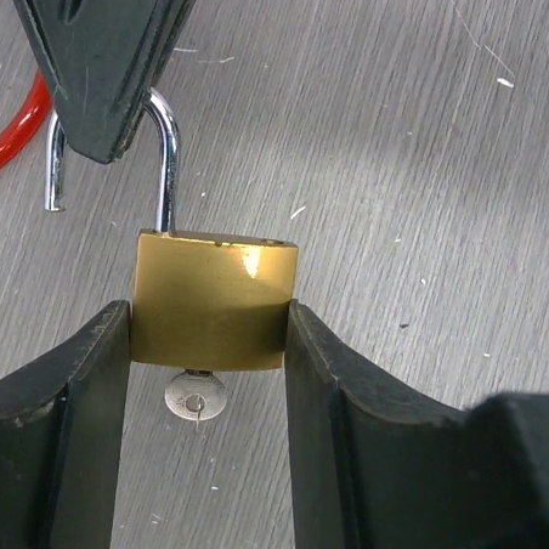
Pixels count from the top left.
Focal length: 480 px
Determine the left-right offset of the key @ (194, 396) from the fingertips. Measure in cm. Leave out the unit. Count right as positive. -0.3
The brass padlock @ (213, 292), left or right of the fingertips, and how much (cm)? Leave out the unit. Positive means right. +0.3
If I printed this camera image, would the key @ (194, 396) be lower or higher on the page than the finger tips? lower
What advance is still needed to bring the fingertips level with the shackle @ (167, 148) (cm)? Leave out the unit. 2.9
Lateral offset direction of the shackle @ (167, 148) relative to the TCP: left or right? left
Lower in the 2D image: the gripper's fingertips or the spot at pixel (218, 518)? the spot at pixel (218, 518)
